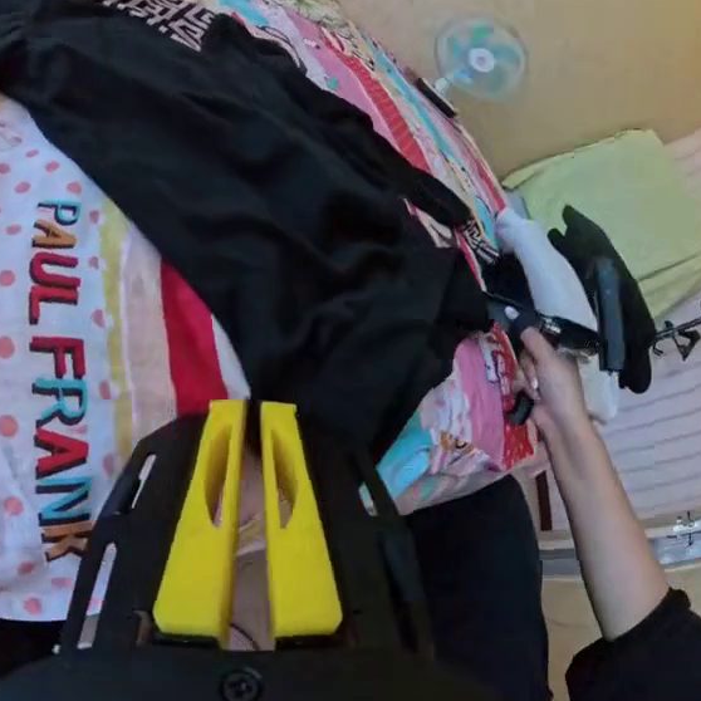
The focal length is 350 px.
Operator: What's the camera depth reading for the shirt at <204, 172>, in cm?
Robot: 18.9 cm
